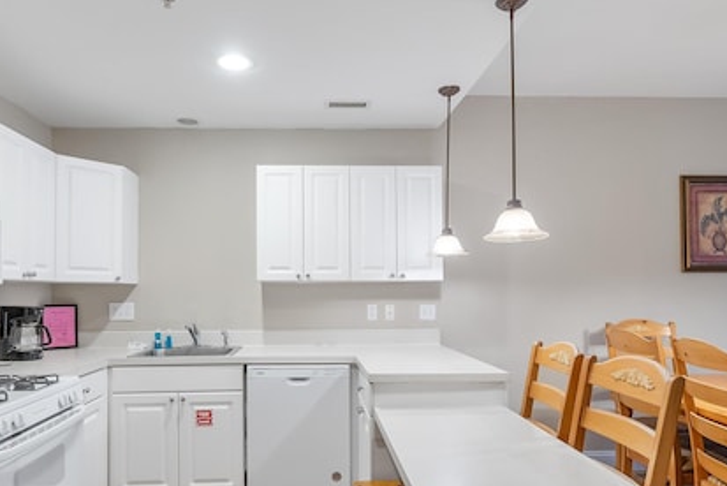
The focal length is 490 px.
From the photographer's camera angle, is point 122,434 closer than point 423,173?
Yes

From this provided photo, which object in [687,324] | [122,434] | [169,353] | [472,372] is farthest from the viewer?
[687,324]

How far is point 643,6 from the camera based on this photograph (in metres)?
2.59

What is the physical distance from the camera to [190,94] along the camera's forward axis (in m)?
2.87

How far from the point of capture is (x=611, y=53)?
10.1 ft

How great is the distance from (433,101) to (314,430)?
207cm

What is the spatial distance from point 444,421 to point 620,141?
292cm

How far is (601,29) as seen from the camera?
280 centimetres

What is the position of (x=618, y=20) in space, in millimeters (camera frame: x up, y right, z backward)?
(1103, 1266, -2715)

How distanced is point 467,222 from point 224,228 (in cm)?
171

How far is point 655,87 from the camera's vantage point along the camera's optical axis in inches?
142

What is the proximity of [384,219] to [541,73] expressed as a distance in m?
1.34

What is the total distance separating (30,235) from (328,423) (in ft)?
6.46

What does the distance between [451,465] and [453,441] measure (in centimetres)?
20

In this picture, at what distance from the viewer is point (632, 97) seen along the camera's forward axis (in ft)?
12.4

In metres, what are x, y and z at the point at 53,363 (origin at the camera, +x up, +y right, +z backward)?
(-0.65, -1.68, -2.51)

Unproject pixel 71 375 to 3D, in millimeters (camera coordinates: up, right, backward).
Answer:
(-624, -1373, -2168)

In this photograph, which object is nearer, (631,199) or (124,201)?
(124,201)

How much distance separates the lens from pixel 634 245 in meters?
3.69

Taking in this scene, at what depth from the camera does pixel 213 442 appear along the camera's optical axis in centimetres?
266

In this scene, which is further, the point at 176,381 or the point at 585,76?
the point at 585,76

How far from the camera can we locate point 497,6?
2125 millimetres

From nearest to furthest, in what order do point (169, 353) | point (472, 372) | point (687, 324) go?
point (472, 372) → point (169, 353) → point (687, 324)
